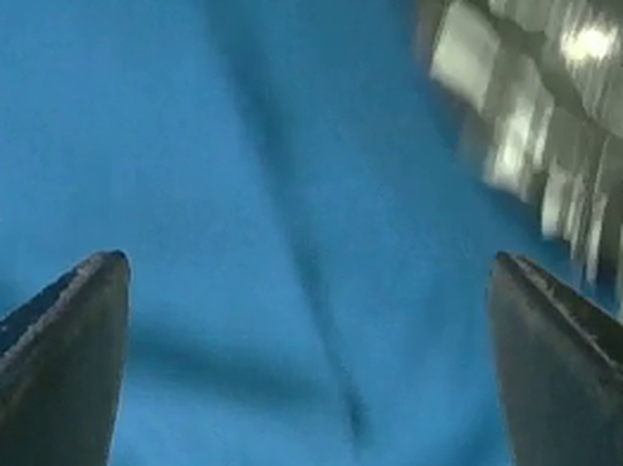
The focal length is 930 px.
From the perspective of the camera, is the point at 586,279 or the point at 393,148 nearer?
the point at 393,148

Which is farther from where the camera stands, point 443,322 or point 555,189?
point 443,322

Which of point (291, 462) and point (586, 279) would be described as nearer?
point (586, 279)

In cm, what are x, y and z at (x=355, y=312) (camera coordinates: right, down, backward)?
(1.3, 2.3, -27.3)

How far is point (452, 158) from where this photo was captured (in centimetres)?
23.4

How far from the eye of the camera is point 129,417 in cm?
31.8

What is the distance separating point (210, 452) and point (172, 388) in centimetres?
3.4

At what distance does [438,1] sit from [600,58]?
4.0 centimetres

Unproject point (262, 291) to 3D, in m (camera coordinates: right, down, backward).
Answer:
(-0.014, 0.016, -0.272)

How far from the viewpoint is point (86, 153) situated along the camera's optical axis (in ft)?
0.808

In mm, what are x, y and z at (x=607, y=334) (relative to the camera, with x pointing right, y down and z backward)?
(35, 12, -110)

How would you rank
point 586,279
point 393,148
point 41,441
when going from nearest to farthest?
1. point 41,441
2. point 393,148
3. point 586,279

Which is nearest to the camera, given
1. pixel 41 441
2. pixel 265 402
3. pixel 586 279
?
pixel 41 441

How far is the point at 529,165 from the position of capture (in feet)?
0.763

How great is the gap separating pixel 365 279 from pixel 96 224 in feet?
0.252

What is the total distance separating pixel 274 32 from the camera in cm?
21.5

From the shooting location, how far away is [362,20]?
21.1 cm

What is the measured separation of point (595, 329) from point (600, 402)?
0.018 metres

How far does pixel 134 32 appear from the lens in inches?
8.66

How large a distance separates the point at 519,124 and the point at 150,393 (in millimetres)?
154

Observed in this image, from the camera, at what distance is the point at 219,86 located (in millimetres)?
227

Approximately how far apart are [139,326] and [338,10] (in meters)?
0.126

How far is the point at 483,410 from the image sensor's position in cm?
29.4
